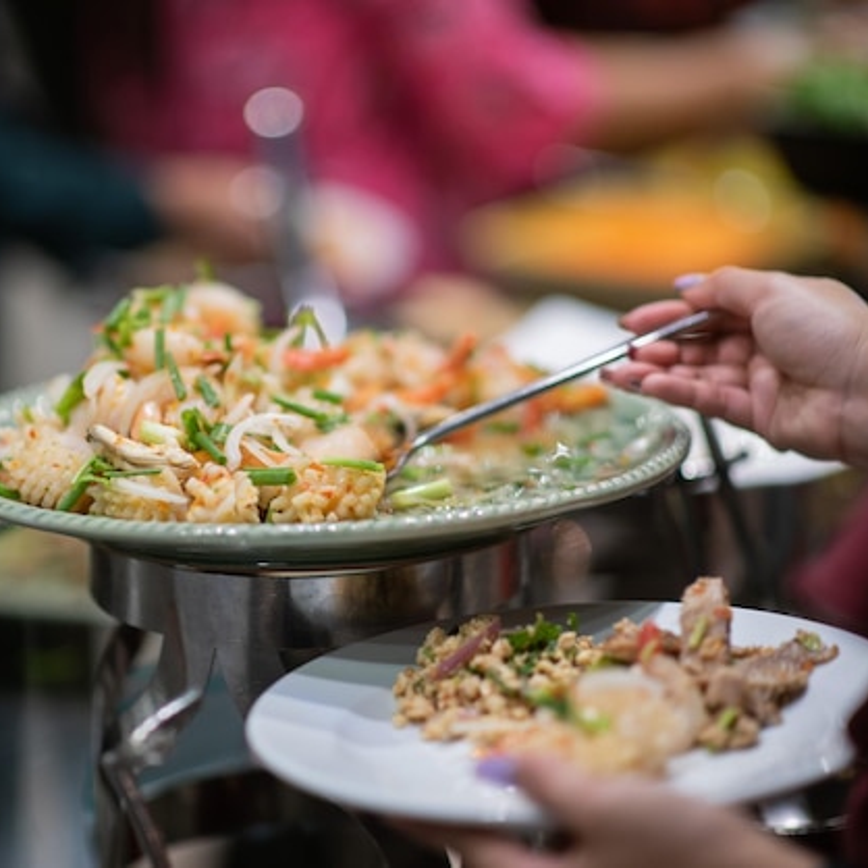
> Give an estimate of the overall length of the white plate @ [441, 777]. Use inches. Number only.
9.7
> Which sits further from the lens, the white plate @ [441, 777] or the plate of food @ [291, 443]?
plate of food
